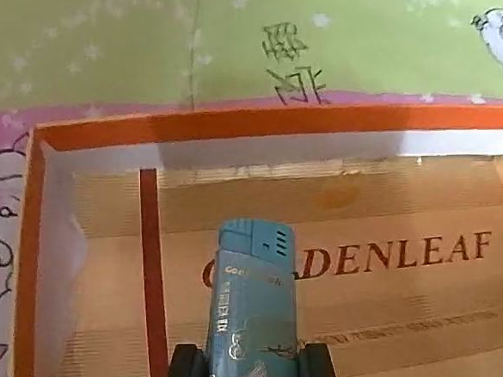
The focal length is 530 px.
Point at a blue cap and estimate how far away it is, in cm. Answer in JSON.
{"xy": [266, 241], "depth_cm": 13.7}
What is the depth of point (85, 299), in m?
0.174
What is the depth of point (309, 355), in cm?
11.5
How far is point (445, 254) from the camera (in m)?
0.194
